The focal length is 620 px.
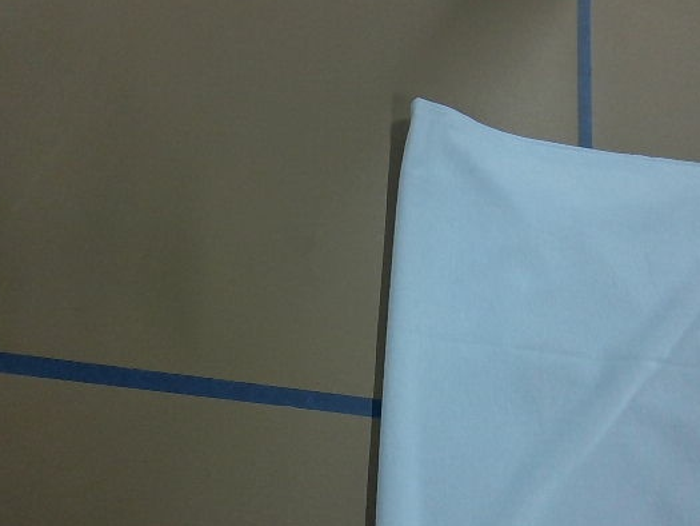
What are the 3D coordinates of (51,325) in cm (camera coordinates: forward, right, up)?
(31.1, -15.4, -3.2)

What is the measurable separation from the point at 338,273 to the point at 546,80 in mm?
201

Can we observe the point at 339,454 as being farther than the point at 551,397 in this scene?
No

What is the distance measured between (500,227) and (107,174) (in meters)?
0.233

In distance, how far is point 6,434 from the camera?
0.293 meters

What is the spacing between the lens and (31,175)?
330 mm

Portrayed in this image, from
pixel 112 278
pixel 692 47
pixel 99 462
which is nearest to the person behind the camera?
pixel 99 462

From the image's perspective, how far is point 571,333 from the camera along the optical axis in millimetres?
377

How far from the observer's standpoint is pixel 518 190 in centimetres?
39.8

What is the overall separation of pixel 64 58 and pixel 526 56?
292mm

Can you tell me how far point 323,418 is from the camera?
13.00 inches

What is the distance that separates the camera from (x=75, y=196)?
33.2 cm

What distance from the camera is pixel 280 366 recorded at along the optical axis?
1.091ft

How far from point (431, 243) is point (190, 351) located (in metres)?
0.153

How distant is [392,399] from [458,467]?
0.051 meters

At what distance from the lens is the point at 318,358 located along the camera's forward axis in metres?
0.339

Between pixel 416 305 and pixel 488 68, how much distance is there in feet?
0.564

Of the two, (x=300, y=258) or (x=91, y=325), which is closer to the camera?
(x=91, y=325)

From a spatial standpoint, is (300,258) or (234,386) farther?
(300,258)

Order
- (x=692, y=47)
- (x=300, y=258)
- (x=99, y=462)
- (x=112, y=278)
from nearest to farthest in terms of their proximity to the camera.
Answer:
(x=99, y=462), (x=112, y=278), (x=300, y=258), (x=692, y=47)

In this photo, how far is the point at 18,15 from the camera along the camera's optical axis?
35.2cm

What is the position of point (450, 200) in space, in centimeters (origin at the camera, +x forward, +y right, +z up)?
(38.3, 6.1, 3.8)

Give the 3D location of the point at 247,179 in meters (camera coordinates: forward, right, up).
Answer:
(0.358, -0.059, 0.048)
